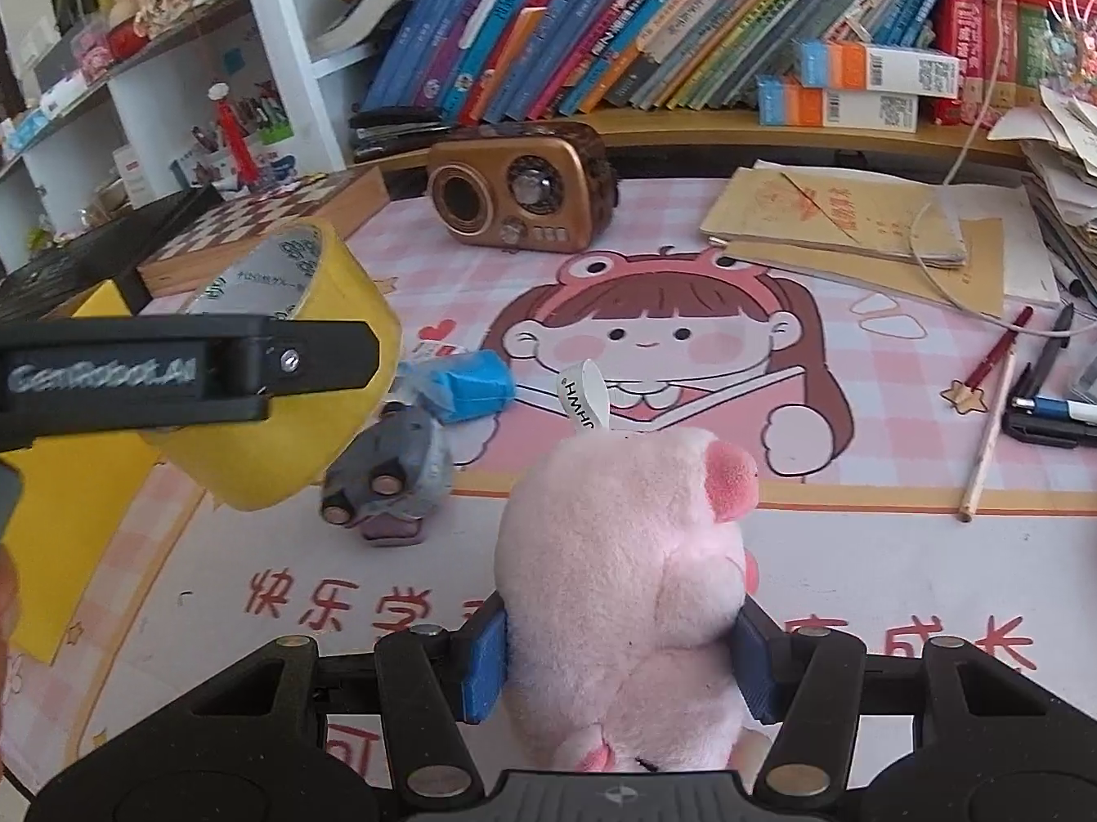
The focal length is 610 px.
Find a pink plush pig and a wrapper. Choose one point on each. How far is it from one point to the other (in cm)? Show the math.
Pink plush pig: pixel (633, 570), depth ≈ 12.1 cm
Wrapper: pixel (469, 386), depth ≈ 29.0 cm
Difference across the image ≈ 9.4 cm
Depth difference = 29.0 - 12.1 = 16.9 cm
Distance = √(difference across the image² + depth difference²) = √(9.4² + 16.9²) = 19.3 cm
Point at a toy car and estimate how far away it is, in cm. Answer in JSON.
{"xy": [387, 472], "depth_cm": 22.5}
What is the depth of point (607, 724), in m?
0.114
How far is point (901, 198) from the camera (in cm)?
40.5
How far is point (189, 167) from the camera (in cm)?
71.4
